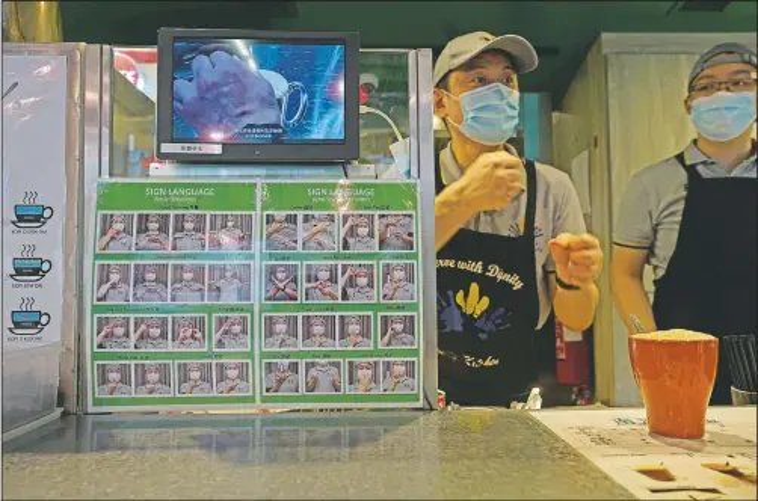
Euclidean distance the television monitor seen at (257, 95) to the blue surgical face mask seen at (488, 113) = 0.9 m
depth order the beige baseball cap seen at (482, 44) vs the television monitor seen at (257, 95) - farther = the beige baseball cap
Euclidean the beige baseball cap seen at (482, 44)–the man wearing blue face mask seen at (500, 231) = 0.4 m
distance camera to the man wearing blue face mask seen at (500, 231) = 2.3 m
